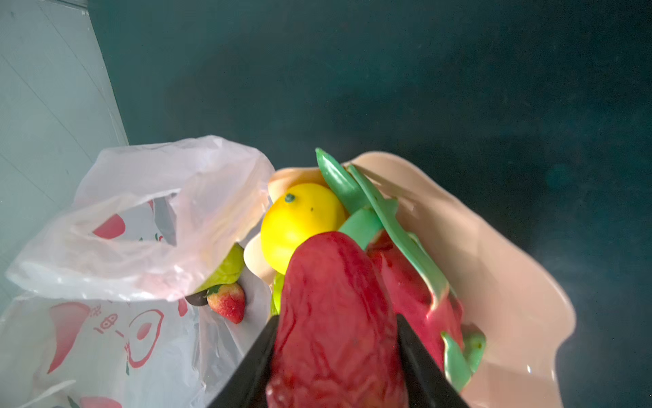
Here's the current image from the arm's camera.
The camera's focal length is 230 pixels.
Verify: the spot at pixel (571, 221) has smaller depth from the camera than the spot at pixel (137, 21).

Yes.

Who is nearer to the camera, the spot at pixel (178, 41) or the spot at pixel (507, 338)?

The spot at pixel (507, 338).

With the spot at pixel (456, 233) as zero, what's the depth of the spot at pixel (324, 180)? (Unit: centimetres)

2.6 cm.

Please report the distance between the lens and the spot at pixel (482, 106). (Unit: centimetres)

15.4 cm.

